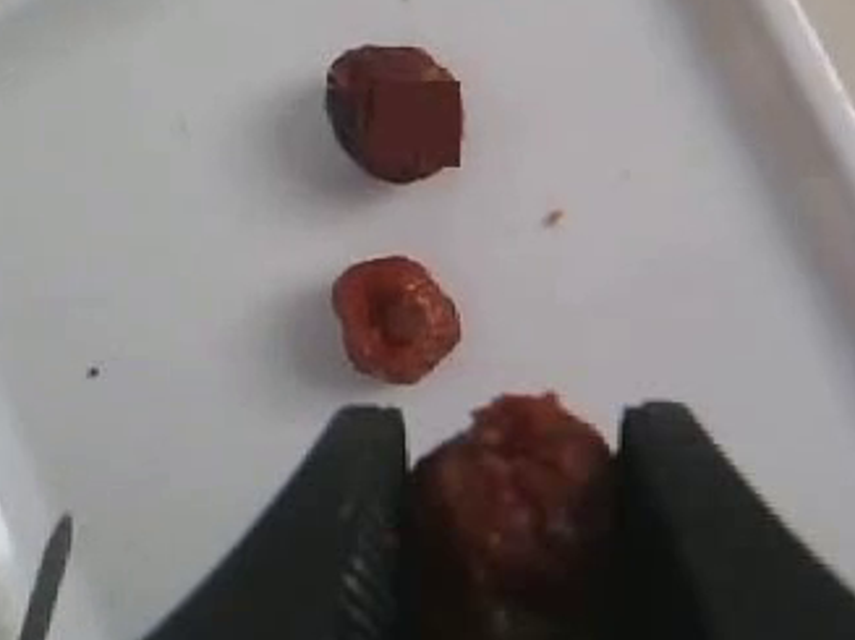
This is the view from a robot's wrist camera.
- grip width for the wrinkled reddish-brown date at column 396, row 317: 2.4 cm
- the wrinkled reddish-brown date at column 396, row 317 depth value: 23.3 cm
